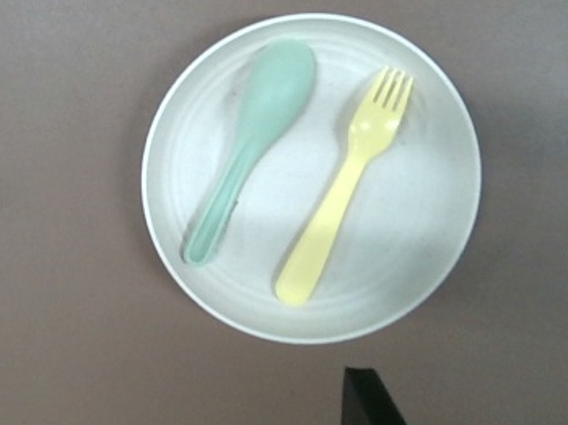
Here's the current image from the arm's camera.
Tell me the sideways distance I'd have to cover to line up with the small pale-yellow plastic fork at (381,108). right: 0.119 meters
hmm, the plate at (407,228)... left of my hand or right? right
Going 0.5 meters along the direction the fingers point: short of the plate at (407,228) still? no
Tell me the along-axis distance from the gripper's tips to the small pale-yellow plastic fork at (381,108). 0.216 meters
